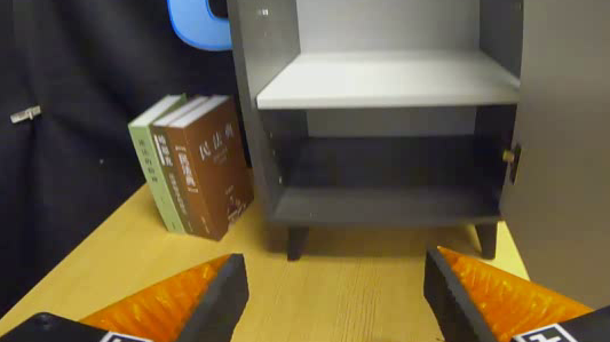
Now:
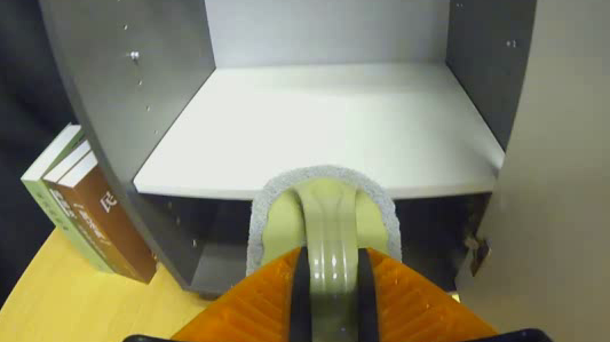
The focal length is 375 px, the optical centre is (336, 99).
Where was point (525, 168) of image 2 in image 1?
[537, 84]
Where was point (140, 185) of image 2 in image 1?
[264, 103]
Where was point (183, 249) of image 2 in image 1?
[274, 182]
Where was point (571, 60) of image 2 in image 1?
out of view
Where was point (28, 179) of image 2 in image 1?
[135, 125]
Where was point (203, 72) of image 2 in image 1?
[293, 52]
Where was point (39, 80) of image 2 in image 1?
[130, 70]
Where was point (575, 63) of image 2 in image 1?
out of view
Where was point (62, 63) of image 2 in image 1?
out of view
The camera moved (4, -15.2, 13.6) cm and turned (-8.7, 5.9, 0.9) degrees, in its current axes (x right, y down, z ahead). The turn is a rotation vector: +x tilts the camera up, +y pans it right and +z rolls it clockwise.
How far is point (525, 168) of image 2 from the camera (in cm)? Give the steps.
Match in image 1: (537, 84)
Lens distortion: too large to triangulate
Depth ≈ 24.8 cm
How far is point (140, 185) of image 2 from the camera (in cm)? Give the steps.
Match in image 1: (264, 103)
Lens distortion: too large to triangulate
Depth ≈ 29.8 cm
